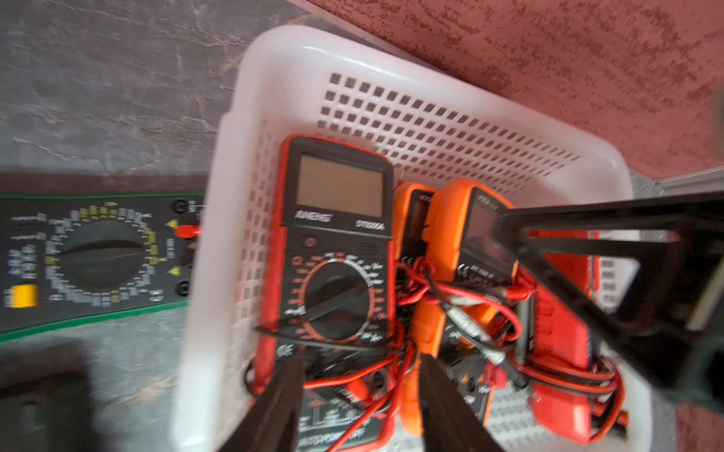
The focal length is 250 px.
If something struck the green multimeter seen at (96, 261) on its left as seen in the photo, would the green multimeter seen at (96, 261) move toward the middle or the edge of the frame? Format: JSON
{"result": "the middle"}
Between the green multimeter seen at (96, 261) and the ANENG multimeter seen at (328, 295), which has the larger pixel column number, counting from the image's left edge: the green multimeter seen at (96, 261) or the ANENG multimeter seen at (328, 295)? Format: JSON
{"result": "the ANENG multimeter"}
